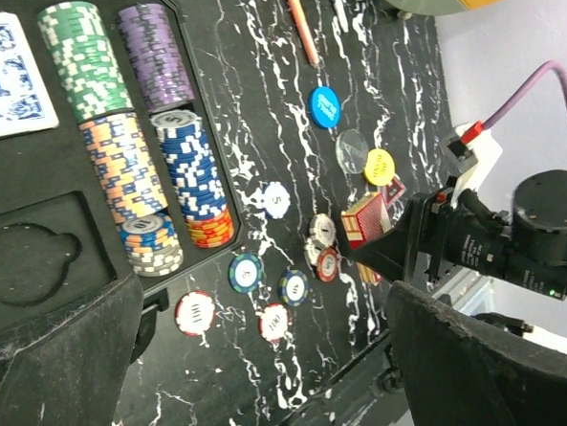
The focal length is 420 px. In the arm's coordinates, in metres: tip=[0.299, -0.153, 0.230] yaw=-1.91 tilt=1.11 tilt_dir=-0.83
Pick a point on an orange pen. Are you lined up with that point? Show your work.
Orange pen: at (303, 25)
Going straight down, the gripper lands at: (84, 263)
Gap right in the image ≈ 0.249 m
Gap up in the image ≈ 0.262 m
Image right, in the arm's axes = (cos(yaw), sin(yaw)) = (cos(-1.91), sin(-1.91)) = (-0.333, -0.943)
Image up, in the arm's axes = (-sin(yaw), cos(yaw)) = (0.943, -0.333)
Move = gap right * image right + gap up * image up = 0.249 * (-0.333, -0.943) + 0.262 * (0.943, -0.333) = (0.164, -0.322) m
Target = tip + move = (0.299, -0.153) + (0.164, -0.322) = (0.463, -0.475) m
Length of the move = sqrt(0.164^2 + (-0.322)^2) = 0.361 m
Lined up (within 0.02 m)? 0.361 >= 0.02, so no
